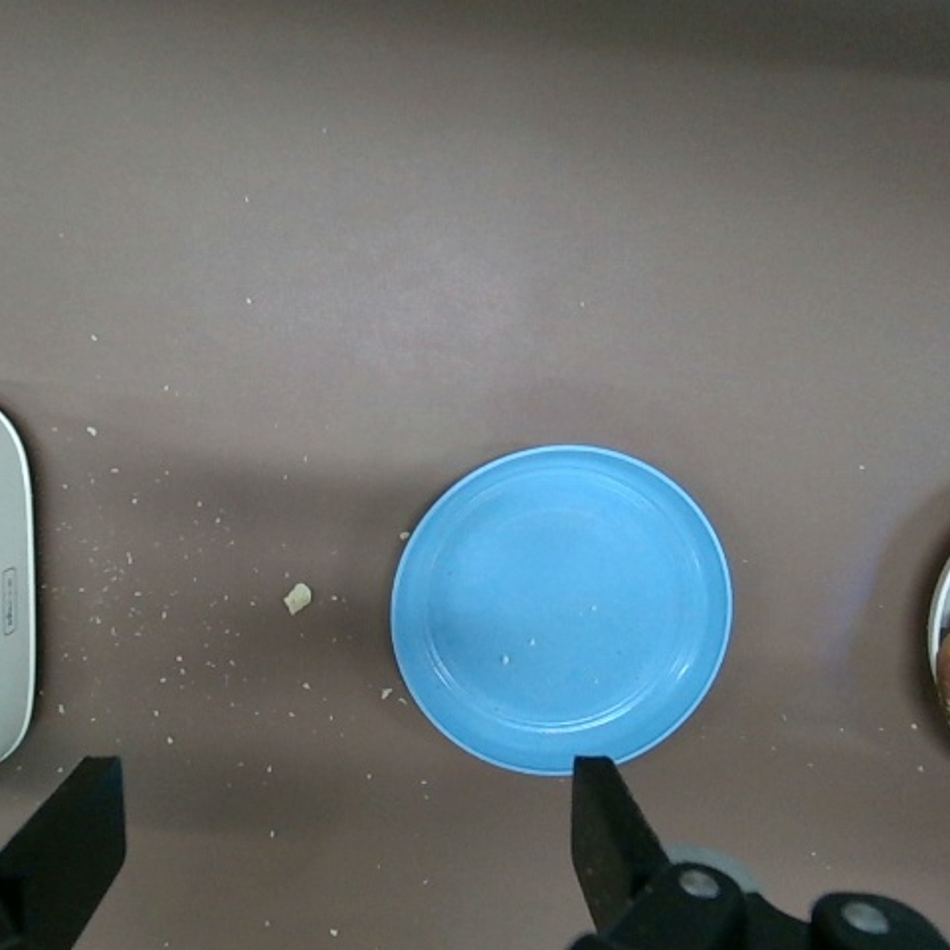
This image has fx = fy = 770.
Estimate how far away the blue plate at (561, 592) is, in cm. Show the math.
True span ≈ 20.0 cm
Opposite edges: (394, 647), (727, 570)
Apparent span = sqrt((727 - 394)^2 + (647 - 570)^2) = 342 px
Depth = focal length * true span / apparent span = 770 * 20.0 / 342 = 45.0 cm
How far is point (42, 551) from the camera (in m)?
0.463
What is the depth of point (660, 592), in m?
0.458
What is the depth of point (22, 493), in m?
0.436
